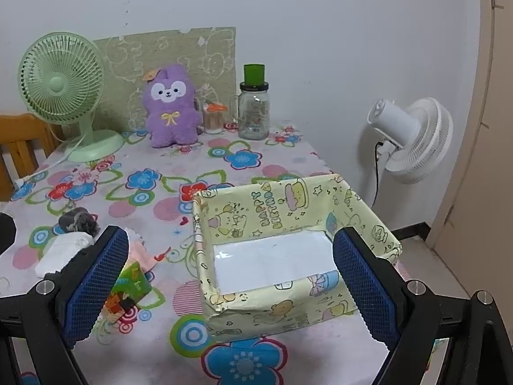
Query: Can you estimate how wide the purple plush actually is? (in cm) Leave out the unit.
Result: 12.2
Query: Tell me how far into the scene the white floor fan sits, measured from the camera. (in cm) Leave out the unit.
Result: 67.9
Query: How much is the distance from the purple plush @ (168, 99) to the yellow patterned box @ (312, 203)? (in cm) Leave out the unit.
Result: 45.3
Query: Figure out whether the purple plush or the yellow patterned box is nearer the camera.
Result: yellow patterned box
